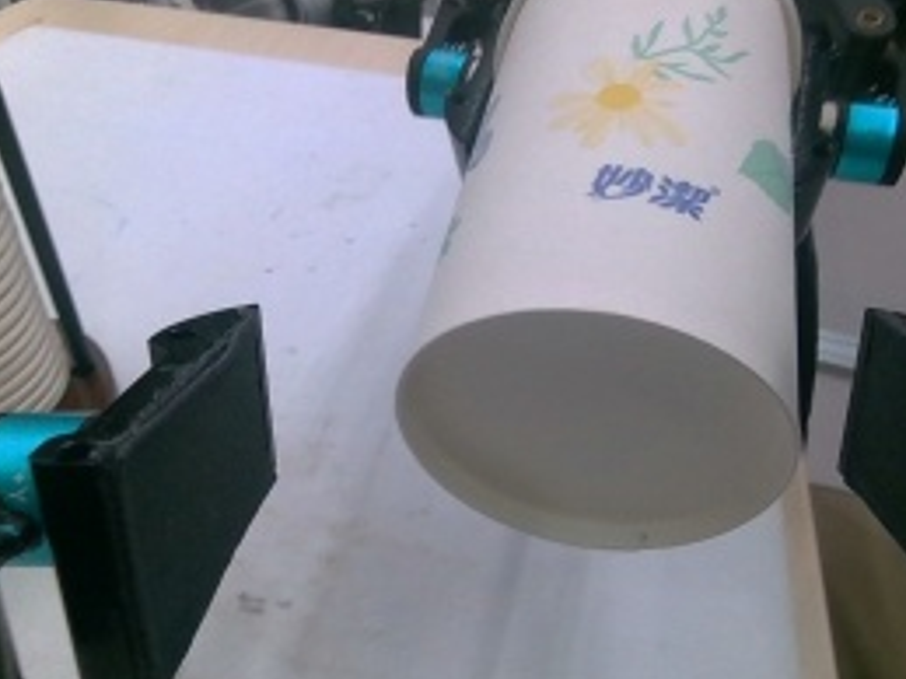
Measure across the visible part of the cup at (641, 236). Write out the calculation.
True span: about 5.4 cm
Edges: (449, 236), (792, 236)
Span in the image = 792 - 449 = 343 px
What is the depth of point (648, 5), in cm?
13.5
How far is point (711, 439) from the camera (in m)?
0.109
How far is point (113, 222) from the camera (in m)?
0.366
